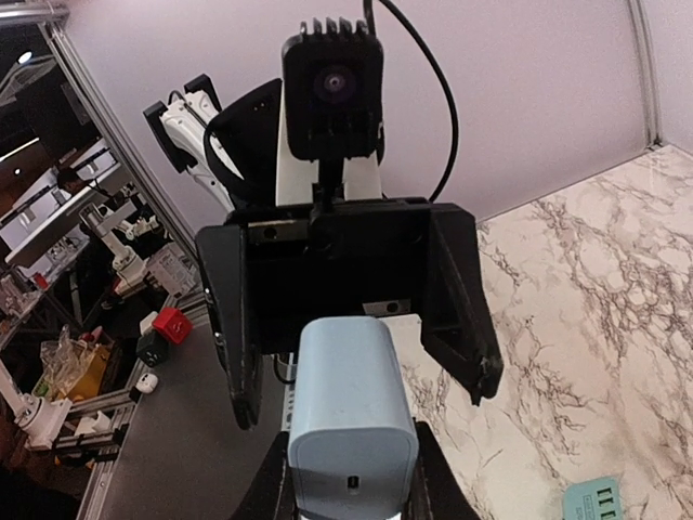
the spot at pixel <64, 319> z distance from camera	2.502 m.
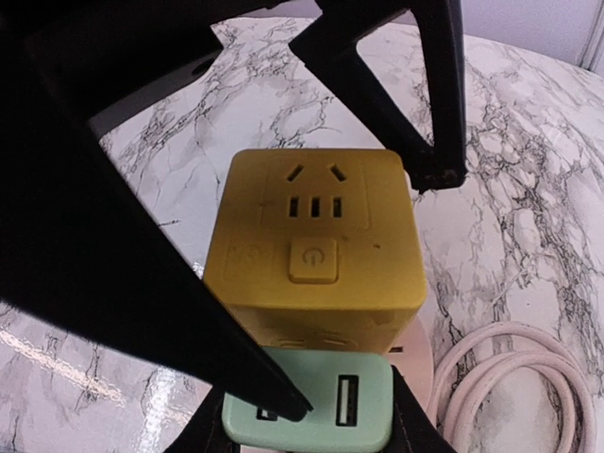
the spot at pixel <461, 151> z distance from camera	0.093 m.
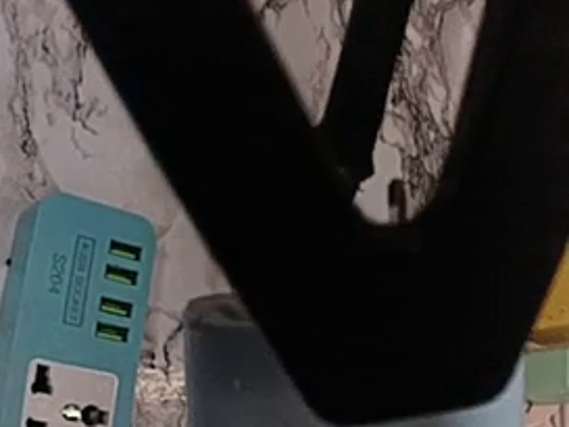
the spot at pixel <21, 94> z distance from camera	0.283 m.
